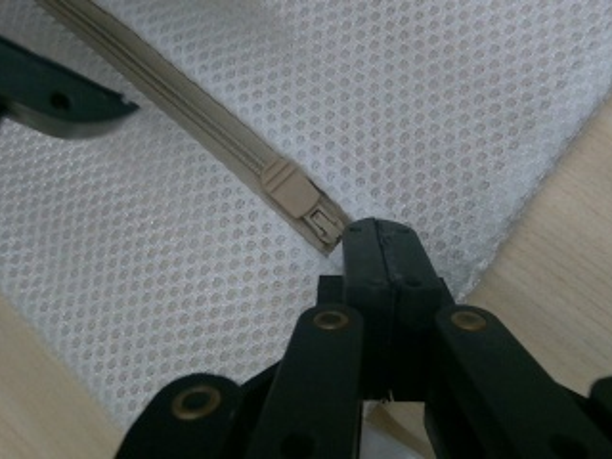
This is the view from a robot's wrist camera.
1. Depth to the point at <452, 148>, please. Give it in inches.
4.4 in
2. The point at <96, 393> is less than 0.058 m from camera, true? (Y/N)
N
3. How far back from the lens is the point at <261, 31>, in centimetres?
12.8 cm
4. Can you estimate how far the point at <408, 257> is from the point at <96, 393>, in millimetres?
103 mm
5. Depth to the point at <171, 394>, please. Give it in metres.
0.055 m
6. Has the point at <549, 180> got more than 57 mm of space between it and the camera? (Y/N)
Y
